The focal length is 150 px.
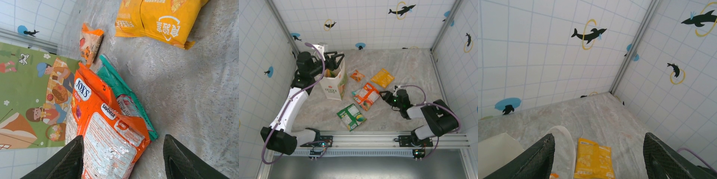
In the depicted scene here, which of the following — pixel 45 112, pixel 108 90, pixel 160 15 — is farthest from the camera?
pixel 45 112

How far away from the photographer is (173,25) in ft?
0.353

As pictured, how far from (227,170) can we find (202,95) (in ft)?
0.162

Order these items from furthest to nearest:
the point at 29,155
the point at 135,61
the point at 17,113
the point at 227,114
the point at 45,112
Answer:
1. the point at 29,155
2. the point at 45,112
3. the point at 17,113
4. the point at 135,61
5. the point at 227,114

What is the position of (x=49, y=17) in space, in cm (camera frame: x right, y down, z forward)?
(-31.1, -31.4, 63.0)

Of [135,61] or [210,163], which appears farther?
[135,61]

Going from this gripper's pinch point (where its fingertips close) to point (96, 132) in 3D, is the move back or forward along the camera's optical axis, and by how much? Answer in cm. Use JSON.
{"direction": "forward", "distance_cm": 4.6}

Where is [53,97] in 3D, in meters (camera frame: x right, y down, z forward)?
(-0.143, 0.017, 0.310)

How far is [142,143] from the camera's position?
0.116 m

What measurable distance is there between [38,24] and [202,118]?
0.784 metres

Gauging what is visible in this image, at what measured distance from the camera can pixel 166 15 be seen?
0.368ft

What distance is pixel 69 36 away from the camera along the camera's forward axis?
543 mm

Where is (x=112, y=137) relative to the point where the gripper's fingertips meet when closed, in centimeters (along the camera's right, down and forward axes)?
(-0.9, 0.7, 3.2)

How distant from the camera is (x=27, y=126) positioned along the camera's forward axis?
27.9cm

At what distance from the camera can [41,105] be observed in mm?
294

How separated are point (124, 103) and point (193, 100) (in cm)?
6.5

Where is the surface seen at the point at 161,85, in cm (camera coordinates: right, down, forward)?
(3.9, -0.4, 14.1)

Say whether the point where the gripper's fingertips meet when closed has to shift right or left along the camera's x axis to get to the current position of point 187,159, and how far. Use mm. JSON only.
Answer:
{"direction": "right", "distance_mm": 27}

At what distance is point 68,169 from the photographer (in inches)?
2.77

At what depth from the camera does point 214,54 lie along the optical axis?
0.104 meters

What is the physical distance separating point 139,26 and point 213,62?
0.266ft

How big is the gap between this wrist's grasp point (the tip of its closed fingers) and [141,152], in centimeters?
3.2

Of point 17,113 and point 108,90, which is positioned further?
point 17,113

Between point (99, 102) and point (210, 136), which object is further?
point (99, 102)

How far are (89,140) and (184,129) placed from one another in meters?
0.091

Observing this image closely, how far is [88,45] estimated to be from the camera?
282 millimetres

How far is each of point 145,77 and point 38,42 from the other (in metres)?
0.800
